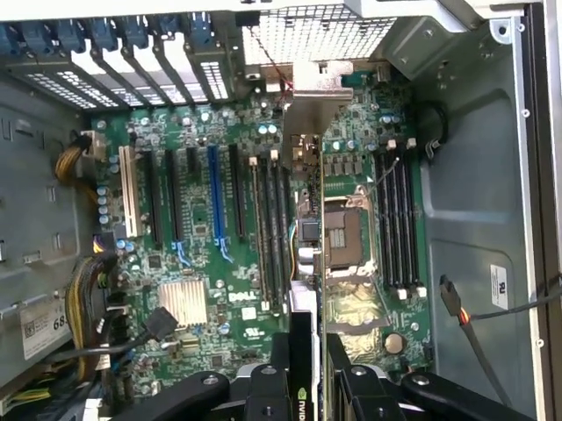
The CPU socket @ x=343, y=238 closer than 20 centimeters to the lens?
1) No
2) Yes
1)
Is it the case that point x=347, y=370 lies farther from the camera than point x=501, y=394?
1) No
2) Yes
1)
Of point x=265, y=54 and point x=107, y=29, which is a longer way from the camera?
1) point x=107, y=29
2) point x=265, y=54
2)
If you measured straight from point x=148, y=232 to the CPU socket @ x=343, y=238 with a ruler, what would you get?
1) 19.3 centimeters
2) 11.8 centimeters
1)
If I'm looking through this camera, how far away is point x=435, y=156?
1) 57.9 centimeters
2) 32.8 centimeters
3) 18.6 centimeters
2)
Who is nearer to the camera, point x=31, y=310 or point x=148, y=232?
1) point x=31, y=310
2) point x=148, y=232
1)
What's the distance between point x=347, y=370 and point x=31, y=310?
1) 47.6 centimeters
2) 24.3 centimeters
2)
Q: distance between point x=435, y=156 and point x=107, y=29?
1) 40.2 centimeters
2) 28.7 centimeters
2)
